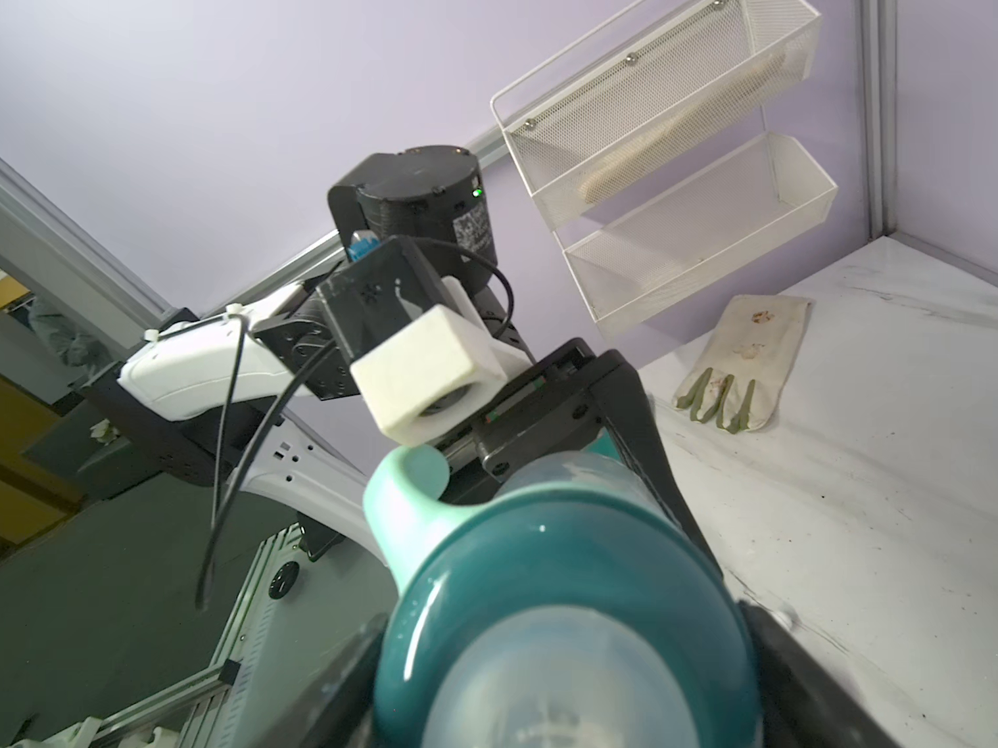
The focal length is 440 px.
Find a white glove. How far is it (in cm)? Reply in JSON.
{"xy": [732, 386], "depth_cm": 62.7}
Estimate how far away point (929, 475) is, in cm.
44.6
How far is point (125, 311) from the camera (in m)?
0.595
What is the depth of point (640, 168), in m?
0.490
